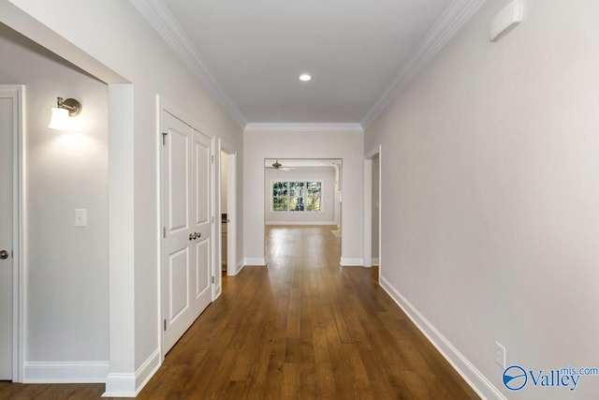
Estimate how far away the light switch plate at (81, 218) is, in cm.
214.1
